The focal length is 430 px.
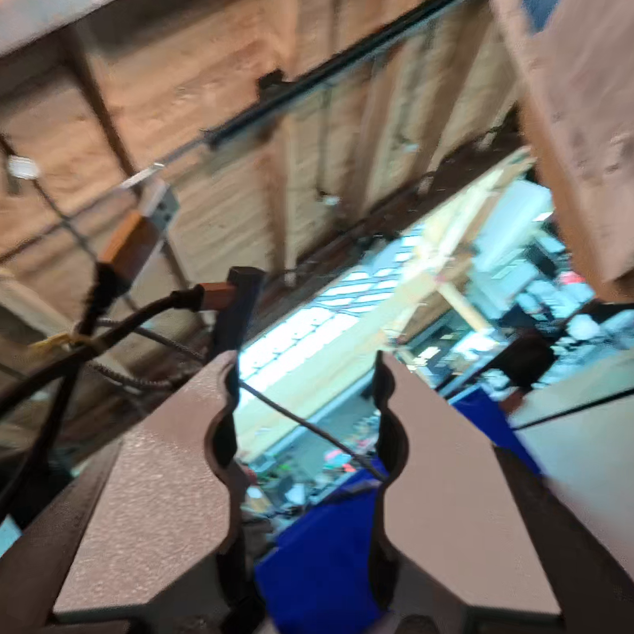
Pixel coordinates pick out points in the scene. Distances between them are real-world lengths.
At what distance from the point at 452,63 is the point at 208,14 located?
10.943 ft

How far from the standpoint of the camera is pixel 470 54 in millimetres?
5161

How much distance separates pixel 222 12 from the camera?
304.0cm

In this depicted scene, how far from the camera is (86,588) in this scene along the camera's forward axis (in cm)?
5.7

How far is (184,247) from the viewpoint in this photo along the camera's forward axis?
173.23 inches

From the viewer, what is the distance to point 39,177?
289.7 centimetres

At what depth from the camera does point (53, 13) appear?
1636 mm

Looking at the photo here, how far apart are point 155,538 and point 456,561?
49 mm

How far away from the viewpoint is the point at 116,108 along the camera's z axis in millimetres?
2666

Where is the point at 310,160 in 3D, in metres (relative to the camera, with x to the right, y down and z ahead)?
(-0.081, -1.530, 4.836)

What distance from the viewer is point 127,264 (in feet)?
0.413

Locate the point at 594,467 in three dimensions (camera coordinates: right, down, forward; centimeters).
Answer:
(22.0, 12.3, 33.0)

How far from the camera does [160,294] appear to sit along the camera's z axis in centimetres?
467.4

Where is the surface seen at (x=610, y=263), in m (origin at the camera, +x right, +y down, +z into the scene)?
(0.213, -0.033, 0.330)
